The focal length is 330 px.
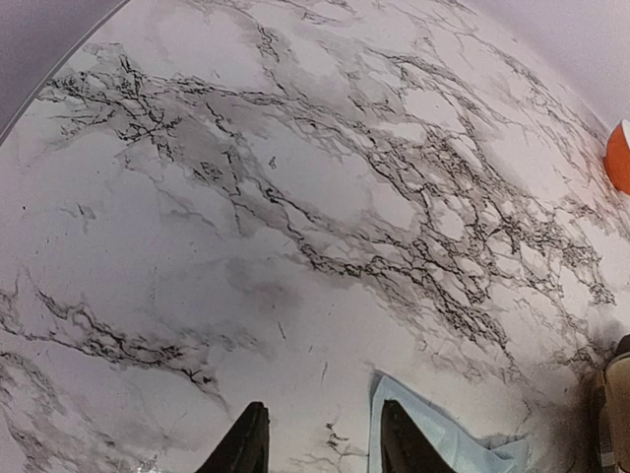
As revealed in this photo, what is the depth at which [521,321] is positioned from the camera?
0.209 metres

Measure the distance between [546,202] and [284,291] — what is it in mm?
251

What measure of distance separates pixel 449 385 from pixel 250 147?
18.4cm

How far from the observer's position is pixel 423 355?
0.179 meters

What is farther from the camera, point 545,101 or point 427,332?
point 545,101

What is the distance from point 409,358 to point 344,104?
16.7 cm

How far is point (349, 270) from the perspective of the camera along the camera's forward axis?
18.0cm

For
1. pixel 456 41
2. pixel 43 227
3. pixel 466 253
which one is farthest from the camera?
pixel 456 41

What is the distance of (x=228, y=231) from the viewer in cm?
16.7

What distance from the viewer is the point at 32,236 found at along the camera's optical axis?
132 mm

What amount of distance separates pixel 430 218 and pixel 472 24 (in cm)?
30.0

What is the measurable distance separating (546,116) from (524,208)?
0.164 meters

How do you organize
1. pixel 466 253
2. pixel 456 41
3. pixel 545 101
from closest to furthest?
pixel 466 253, pixel 456 41, pixel 545 101

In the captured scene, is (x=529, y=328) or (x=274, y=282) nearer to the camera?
(x=274, y=282)

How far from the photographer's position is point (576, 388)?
21.2cm

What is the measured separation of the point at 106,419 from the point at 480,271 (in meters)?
0.238

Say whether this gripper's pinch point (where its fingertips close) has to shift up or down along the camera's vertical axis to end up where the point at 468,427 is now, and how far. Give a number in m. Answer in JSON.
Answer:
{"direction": "down", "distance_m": 0.063}

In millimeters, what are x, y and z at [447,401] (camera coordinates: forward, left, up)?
(175, -76, -95)

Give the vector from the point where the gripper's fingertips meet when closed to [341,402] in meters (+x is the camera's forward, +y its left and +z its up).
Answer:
(0.065, -0.009, -0.029)

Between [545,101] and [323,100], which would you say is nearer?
[323,100]

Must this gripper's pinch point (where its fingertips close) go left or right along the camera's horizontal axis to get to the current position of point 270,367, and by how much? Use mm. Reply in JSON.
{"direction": "left", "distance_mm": 26}

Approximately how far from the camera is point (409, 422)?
0.077 meters

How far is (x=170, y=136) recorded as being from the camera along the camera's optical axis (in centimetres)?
17.1

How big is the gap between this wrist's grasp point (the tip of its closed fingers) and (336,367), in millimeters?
71

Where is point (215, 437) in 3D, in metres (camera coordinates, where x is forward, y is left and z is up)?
(0.136, 0.051, -0.093)

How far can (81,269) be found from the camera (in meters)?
0.137

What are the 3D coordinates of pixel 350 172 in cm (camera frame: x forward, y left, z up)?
(19.8, -1.8, 4.3)
